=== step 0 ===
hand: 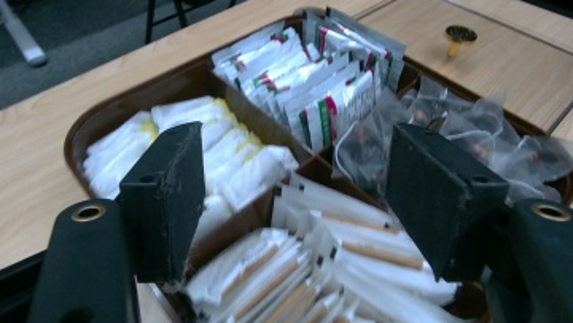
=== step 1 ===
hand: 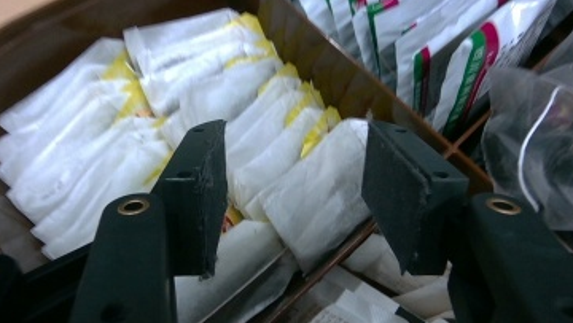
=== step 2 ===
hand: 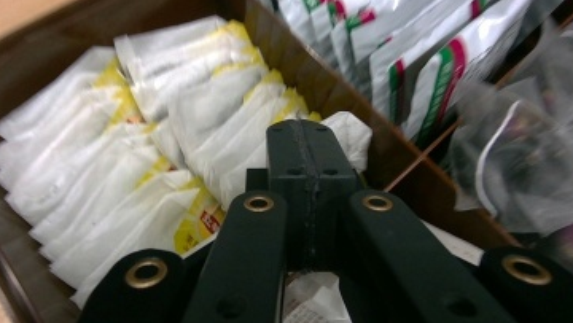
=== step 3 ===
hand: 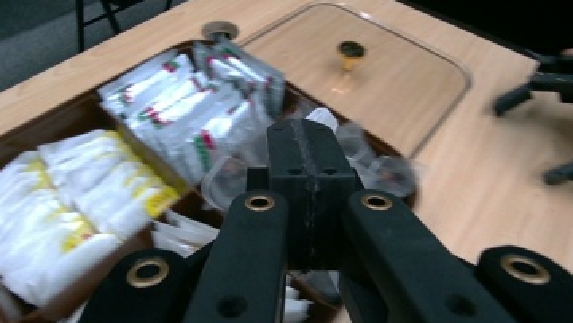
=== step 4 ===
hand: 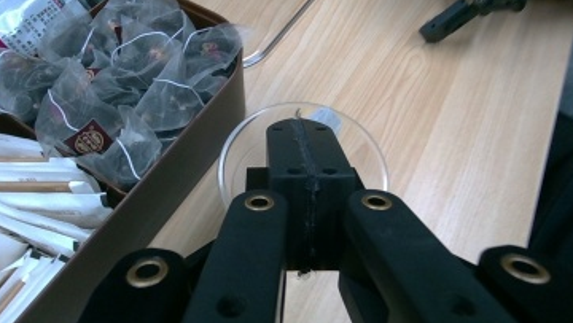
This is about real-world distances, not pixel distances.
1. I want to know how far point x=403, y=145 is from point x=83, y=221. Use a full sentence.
The distance of point x=403, y=145 from point x=83, y=221 is about 21.7 cm.
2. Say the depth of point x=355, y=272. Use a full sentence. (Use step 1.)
The z-distance from the camera to point x=355, y=272 is 12.2 cm.
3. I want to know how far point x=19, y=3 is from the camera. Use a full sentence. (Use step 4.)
Point x=19, y=3 has a depth from the camera of 21.7 cm.
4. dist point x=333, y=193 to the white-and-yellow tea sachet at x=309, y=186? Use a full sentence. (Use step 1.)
The real-world distance between point x=333, y=193 and the white-and-yellow tea sachet at x=309, y=186 is approximately 0.9 cm.
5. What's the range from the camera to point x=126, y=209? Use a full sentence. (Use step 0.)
The range from the camera to point x=126, y=209 is 7.4 cm.
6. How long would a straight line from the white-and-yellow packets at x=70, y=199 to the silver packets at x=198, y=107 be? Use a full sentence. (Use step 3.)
The 3D distance between the white-and-yellow packets at x=70, y=199 and the silver packets at x=198, y=107 comes to 11.7 cm.
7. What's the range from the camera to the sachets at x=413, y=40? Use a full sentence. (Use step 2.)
The sachets at x=413, y=40 are at a depth of 13.0 cm.
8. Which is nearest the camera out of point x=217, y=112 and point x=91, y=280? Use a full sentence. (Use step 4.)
Depth-wise, of point x=217, y=112 and point x=91, y=280, the nearer is point x=91, y=280.
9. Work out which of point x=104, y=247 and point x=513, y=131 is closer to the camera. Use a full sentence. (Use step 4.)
Checking point x=104, y=247 against point x=513, y=131, the one with less depth is point x=104, y=247.
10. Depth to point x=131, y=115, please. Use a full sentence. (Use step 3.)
From the lens, point x=131, y=115 is about 27.4 cm away.
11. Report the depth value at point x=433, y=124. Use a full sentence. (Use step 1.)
Point x=433, y=124 appears at a camera distance of 13.0 cm.
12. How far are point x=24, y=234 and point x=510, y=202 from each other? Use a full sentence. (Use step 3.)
The direct distance between point x=24, y=234 and point x=510, y=202 works out to 40.1 cm.
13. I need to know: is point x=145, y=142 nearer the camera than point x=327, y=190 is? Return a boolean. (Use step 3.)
false
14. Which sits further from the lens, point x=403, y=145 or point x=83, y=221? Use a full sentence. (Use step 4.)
Between point x=403, y=145 and point x=83, y=221, the one that lies farther from the camera is point x=403, y=145.
